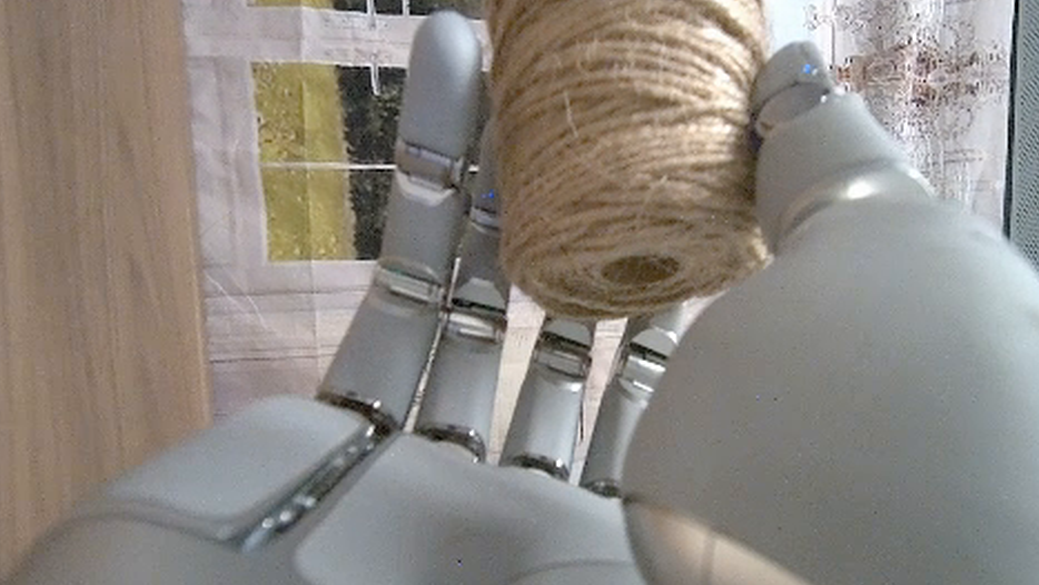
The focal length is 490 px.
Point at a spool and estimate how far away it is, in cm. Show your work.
Position in the image: (626, 7)
Edge pixels: (497, 124), (748, 124)
Apparent size = 748 - 497 = 251 px
Real size ≈ 5.0 cm
Distance from the camera = focal length × real size / apparent size = 490 × 5.0 / 251 = 9.8 cm
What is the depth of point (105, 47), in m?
0.307
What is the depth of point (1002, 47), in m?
0.548
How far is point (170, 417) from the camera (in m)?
0.360
